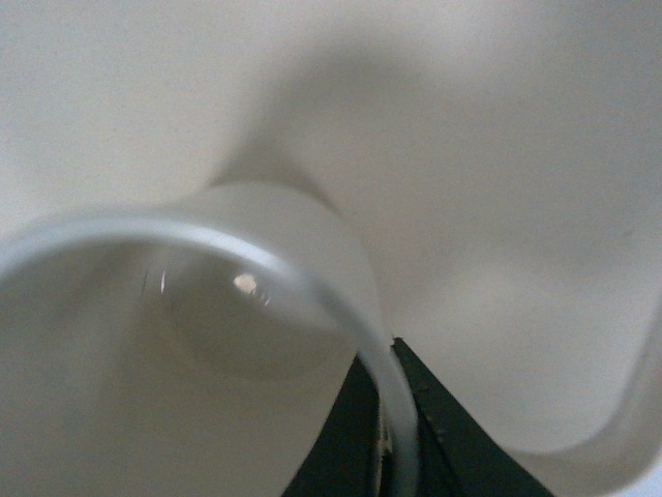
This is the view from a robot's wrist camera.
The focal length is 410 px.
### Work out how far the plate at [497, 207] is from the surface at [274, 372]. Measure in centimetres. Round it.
Approx. 10 cm.

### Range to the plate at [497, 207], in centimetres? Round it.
Approx. 15 cm.

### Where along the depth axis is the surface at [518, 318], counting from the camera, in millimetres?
Approx. 153 mm.

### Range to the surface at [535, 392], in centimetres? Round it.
Approx. 16 cm.

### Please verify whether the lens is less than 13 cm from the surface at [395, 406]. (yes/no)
Yes.

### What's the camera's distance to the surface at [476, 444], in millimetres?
Approx. 65 mm.

